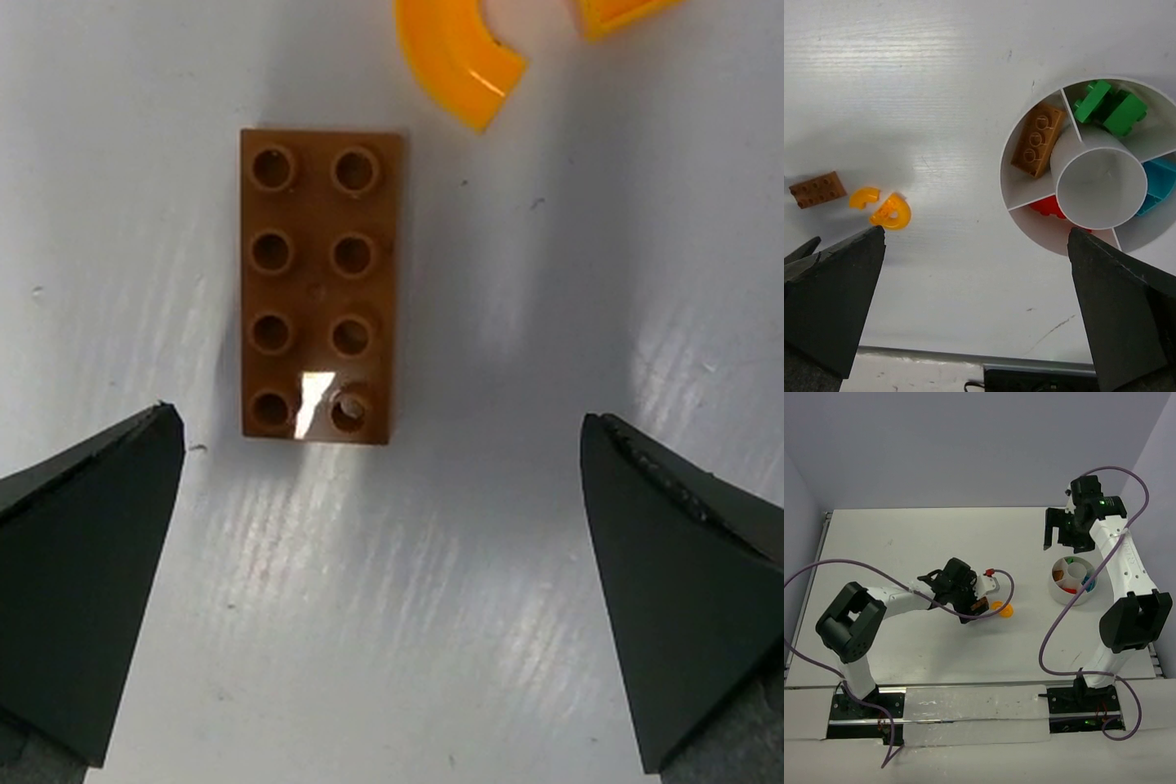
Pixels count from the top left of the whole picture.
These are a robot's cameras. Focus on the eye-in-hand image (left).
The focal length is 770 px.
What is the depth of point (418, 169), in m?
0.16
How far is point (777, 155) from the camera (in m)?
0.15
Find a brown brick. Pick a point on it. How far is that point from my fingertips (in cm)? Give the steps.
Where the fingertips would meet: pixel (378, 426), depth ≈ 14.9 cm
Brown brick: pixel (324, 284), depth ≈ 15.5 cm
Forward = object depth - fingertip depth = 15.5 - 14.9 = 0.6 cm
Right of the fingertips ≈ -1.1 cm
Down from the fingertips ≈ -2.8 cm
Total distance = √(forward² + right² + down²) = √(0.6² + (-1.1)² + (-2.8)²) = 3.1 cm
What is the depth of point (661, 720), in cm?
10.4
